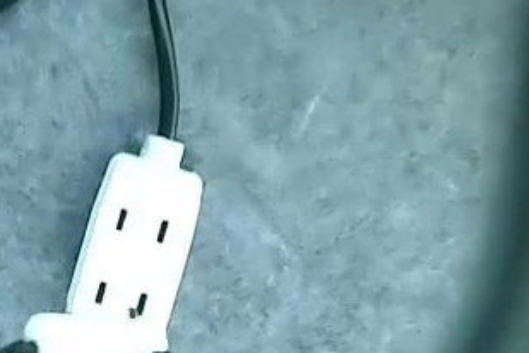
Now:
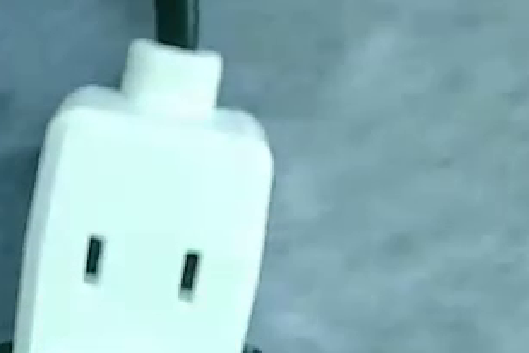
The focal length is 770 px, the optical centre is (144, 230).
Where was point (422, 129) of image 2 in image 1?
[344, 150]
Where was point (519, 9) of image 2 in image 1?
[391, 101]
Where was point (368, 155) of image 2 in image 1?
[318, 159]
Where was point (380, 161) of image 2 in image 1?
[323, 163]
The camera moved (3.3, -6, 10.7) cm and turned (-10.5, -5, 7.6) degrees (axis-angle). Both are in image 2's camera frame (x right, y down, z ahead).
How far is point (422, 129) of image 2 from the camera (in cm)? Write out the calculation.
Same point in image 1: (344, 150)
Lens distortion: small
With the camera's turn undone = (344, 150) rotated by (10.5, 5, -7.6) degrees = (404, -34)
Parallax in y = -34 - 129 = -163 px
Pixels from centre = -34 - 230 = -264 px
Depth = (focal length * move down - pixels from centre * move ahead) / parallax = (770 * (-6) - (-264) * 10.7) / (-163) = (-4620 - (-2824.8)) / (-163) = -1795.2 / (-163) = 11.0 cm
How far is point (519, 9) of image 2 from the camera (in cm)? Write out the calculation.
Same point in image 1: (391, 101)
Lens distortion: small
With the camera's turn undone = (391, 101) rotated by (10.5, 5, -7.6) degrees = (452, -97)
Parallax in y = -97 - 9 = -106 px
Pixels from centre = -97 - 230 = -327 px
Depth = (focal length * move down - pixels from centre * move ahead) / parallax = (770 * (-6) - (-327) * 10.7) / (-106) = (-4620 - (-3498.9)) / (-106) = -1121.1 / (-106) = 10.6 cm
